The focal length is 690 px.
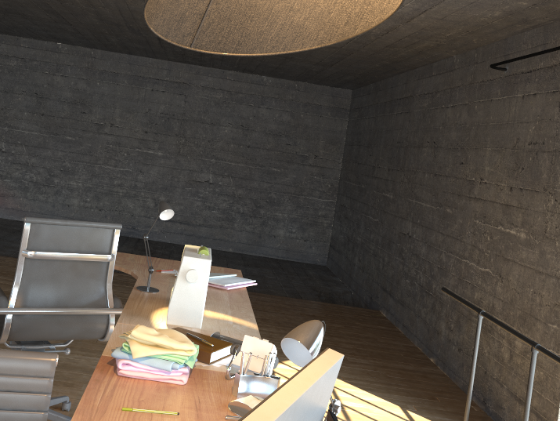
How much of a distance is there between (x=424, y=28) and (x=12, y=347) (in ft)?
11.7

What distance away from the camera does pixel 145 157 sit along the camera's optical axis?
9.88m

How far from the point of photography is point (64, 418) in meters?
3.25

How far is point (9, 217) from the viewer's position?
32.0 ft

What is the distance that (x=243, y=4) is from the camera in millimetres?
1216

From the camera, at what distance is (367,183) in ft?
27.9

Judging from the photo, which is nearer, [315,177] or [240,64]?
[240,64]

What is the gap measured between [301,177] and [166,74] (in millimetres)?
2476

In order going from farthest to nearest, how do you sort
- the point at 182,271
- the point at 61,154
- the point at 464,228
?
1. the point at 61,154
2. the point at 464,228
3. the point at 182,271

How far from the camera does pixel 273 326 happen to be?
5.98 metres

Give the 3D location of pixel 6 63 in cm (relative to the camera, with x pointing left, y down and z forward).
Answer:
(392, -208, 953)

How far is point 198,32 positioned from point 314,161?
29.5 ft

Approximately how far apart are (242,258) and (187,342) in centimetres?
759

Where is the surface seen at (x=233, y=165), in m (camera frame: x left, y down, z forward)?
(0.67, -0.66, 10.03)

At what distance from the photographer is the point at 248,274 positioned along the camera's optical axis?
28.2ft

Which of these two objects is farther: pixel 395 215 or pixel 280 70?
pixel 280 70

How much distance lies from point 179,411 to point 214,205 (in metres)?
8.24

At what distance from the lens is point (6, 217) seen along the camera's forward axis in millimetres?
9751

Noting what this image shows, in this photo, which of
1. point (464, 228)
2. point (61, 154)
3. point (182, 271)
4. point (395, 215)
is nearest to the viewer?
point (182, 271)

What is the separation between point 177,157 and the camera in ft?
32.6

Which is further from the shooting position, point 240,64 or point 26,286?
point 240,64

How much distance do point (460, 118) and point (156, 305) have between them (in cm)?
362

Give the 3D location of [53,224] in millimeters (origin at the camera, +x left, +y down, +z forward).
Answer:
(975, 62, 2964)
